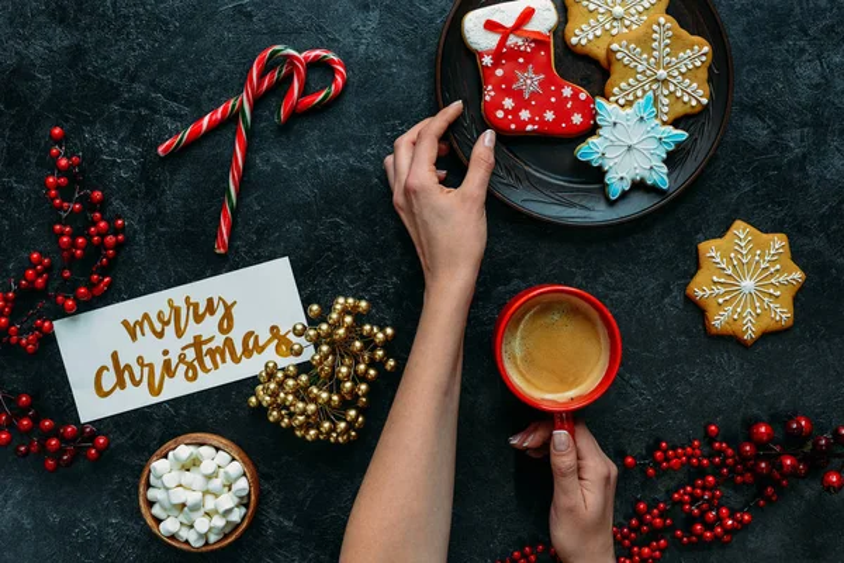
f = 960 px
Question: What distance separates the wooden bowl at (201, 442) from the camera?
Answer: 70.3 cm

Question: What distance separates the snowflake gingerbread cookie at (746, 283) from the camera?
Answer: 72.2 cm

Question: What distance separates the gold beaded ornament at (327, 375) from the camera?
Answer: 69.8 cm

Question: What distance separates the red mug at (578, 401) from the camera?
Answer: 67.4 cm

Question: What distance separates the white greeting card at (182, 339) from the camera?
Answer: 72.9 cm

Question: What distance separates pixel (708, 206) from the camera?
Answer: 73.0 cm

